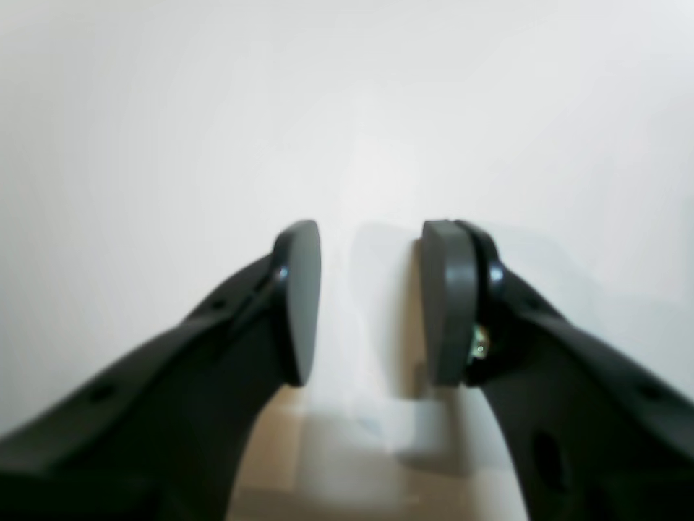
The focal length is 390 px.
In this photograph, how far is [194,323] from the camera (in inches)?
3.14

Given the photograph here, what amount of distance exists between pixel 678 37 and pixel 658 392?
0.095 metres

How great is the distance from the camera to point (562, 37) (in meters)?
0.102

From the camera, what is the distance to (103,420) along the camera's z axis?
5.5 cm

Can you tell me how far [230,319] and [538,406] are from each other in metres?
0.063

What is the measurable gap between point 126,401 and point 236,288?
0.123ft

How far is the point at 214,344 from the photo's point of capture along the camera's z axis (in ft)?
0.248

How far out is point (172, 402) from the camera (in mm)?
65

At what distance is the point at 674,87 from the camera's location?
9.4cm

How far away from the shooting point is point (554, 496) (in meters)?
0.069

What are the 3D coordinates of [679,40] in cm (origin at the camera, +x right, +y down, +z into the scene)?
(8.6, -5.7, 9.4)

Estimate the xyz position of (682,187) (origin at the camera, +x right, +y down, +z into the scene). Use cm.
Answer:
(8.7, -1.9, 9.4)

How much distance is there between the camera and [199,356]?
0.071 meters

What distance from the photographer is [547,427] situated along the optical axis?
0.069 metres

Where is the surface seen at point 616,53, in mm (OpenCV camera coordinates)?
(71, -55, 98)
